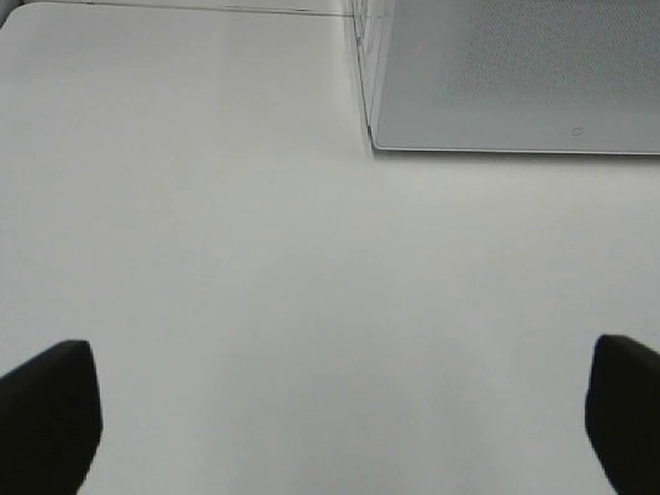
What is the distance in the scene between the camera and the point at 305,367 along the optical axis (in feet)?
1.260

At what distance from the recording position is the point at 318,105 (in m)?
0.563

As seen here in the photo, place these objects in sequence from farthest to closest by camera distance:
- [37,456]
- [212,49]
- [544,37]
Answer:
1. [212,49]
2. [544,37]
3. [37,456]

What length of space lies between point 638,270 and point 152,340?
1.144 ft

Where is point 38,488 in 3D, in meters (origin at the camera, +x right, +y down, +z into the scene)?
(-0.047, 0.038, 0.101)

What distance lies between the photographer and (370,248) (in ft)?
1.487

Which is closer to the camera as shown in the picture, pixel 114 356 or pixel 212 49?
pixel 114 356

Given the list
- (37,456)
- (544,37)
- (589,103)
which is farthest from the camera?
(589,103)

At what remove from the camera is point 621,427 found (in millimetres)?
110

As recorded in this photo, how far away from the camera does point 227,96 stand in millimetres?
563

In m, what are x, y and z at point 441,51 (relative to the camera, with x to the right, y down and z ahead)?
(0.080, -0.141, 0.431)

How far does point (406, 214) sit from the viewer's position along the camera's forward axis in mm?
478

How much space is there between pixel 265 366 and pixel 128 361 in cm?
8.3

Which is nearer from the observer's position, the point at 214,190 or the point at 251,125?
the point at 214,190

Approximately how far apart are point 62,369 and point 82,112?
480mm

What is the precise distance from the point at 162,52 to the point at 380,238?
311 millimetres

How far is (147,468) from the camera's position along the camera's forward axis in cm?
33.8

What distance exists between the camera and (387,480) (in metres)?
0.341

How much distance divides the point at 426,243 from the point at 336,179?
9.5 cm

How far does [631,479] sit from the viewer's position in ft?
0.354

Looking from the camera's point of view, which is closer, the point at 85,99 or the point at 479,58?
the point at 479,58

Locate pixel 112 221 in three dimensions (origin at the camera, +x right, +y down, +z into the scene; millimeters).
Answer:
(-160, -19, 454)

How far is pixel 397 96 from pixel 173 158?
19.0 cm
